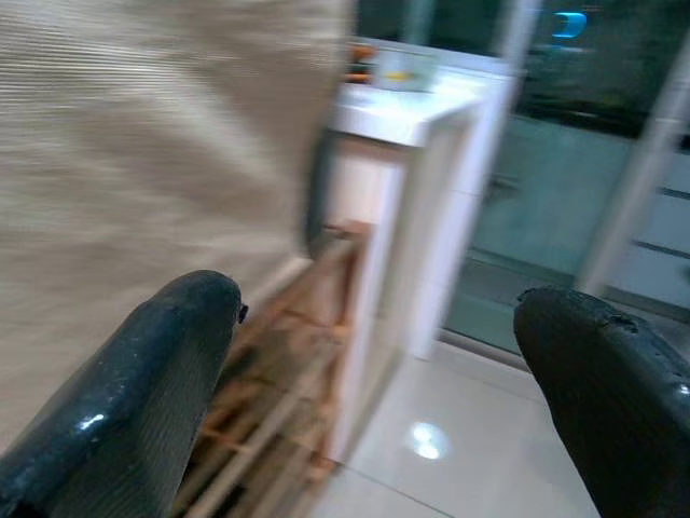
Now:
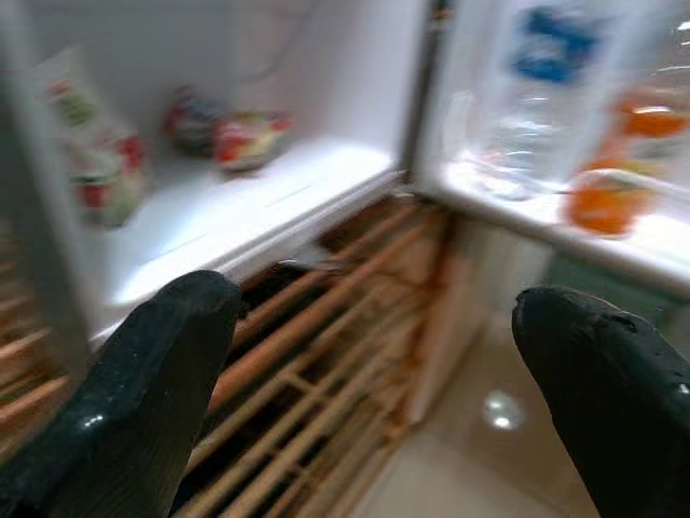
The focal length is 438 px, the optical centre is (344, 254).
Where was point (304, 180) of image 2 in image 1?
hidden
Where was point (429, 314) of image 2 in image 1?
[341, 352]
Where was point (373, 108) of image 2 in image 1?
hidden
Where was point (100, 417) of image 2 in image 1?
on the gripper
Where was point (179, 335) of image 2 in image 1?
on the gripper
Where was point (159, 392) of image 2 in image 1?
on the gripper
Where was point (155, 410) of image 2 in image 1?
on the gripper
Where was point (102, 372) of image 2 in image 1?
on the gripper
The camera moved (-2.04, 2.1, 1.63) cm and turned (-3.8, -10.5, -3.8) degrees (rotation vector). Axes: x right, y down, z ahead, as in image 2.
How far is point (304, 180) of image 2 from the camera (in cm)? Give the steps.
In image 1: hidden, so can't triangulate
Depth ~ 45.2 cm
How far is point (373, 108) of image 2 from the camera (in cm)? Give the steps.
In image 1: hidden, so can't triangulate
Depth ~ 51.4 cm
